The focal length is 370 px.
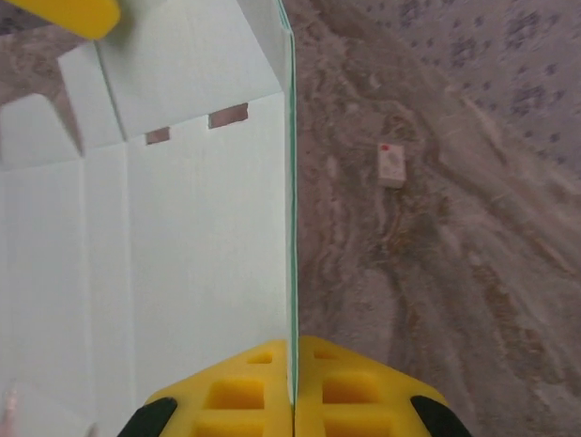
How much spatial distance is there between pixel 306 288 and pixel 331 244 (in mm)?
56

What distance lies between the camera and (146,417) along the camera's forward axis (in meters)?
0.059

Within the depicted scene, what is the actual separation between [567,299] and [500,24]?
349mm

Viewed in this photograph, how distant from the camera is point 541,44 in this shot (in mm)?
444

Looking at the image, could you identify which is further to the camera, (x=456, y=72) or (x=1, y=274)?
(x=456, y=72)

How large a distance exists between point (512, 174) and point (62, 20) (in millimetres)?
492

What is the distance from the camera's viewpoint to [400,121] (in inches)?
19.43

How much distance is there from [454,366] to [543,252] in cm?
17.8

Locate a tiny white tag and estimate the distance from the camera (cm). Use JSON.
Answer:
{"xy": [391, 165], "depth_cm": 42.9}

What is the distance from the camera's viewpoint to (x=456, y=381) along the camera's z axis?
32.2 centimetres

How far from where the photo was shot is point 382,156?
1.432ft

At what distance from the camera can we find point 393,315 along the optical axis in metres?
0.350

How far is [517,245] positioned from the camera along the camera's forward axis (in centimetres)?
40.2

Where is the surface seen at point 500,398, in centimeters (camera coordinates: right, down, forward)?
(18.3, 15.7, 31.7)

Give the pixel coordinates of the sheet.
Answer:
[175,255]

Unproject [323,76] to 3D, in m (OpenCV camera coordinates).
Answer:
(0.048, -0.206, 0.531)

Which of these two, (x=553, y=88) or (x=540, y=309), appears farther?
(x=553, y=88)

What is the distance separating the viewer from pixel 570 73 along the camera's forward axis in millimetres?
432

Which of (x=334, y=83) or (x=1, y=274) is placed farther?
(x=334, y=83)
